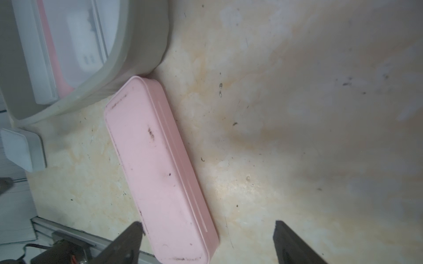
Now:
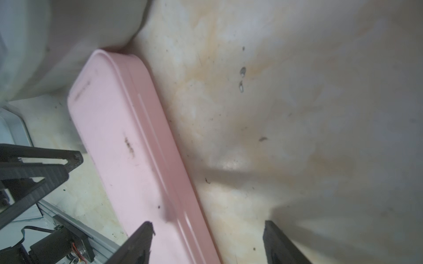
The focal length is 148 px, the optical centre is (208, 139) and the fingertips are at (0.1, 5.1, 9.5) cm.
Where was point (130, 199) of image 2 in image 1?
[147, 175]
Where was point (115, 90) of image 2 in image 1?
[144, 98]
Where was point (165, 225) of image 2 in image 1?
[174, 188]
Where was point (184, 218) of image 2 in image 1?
[187, 183]
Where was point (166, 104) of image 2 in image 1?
[174, 109]
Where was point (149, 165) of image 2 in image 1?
[164, 144]
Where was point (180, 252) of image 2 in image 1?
[184, 208]
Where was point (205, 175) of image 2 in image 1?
[201, 155]
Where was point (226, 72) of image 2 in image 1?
[211, 86]
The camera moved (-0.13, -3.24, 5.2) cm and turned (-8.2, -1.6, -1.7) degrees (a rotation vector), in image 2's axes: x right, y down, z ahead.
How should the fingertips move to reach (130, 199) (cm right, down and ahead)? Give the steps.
Same point in image 1: (147, 175)
Lens distortion: small
Without the rotation = (147, 175) rotated by (8.2, 1.6, 1.7) degrees = (152, 151)
Shift in y = 151 - 199 = -48 px
Pixels from centre = 151 - 139 = 12 px
Depth = (focal length * move down - pixels from centre * move ahead) / shift = (148 * (-3.24) - 12 * 5.2) / (-48) = (-479.52 - 62.4) / (-48) = -541.92 / (-48) = 11.3 cm
Right of the camera ≈ -6.0 cm
Down from the camera ≈ 4.2 cm
From the fingertips = (right, down, depth) - fingertips = (-6.0, 4.2, 11.3) - (0.1, 5.1, 9.5) = (-6.1, -0.9, 1.8) cm
Between the fingers? no
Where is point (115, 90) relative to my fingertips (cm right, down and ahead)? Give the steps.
Same point in image 1: (144, 98)
Lens distortion: small
Without the rotation = (144, 98) rotated by (8.2, 1.6, 1.7) degrees = (147, 73)
Shift in x = 147 - 115 = 32 px
Pixels from centre = 147 - 208 = -61 px
Depth = (focal length * move right - pixels from centre * move ahead) / shift = (148 * (-0.13) - (-61) * 5.2) / 32 = (-19.24 - (-317.2)) / 32 = 297.96 / 32 = 9.3 cm
Right of the camera ≈ -5.9 cm
Down from the camera ≈ -2.9 cm
From the fingertips = (right, down, depth) - fingertips = (-5.9, -2.9, 9.3) - (0.1, 5.1, 9.5) = (-6.0, -8.0, -0.2) cm
Between the fingers? no
